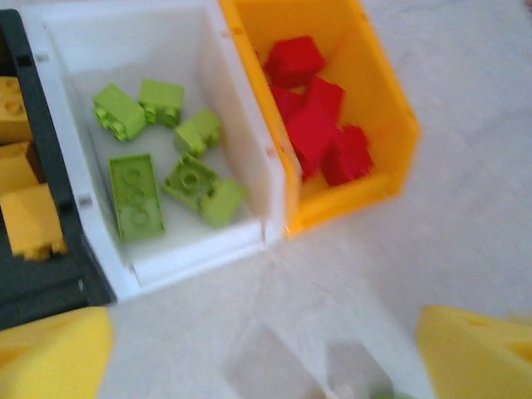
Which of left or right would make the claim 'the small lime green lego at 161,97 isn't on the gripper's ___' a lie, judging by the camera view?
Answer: left
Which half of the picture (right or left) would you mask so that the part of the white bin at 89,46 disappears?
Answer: left
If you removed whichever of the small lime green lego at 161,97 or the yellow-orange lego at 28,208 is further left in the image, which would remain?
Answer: the small lime green lego
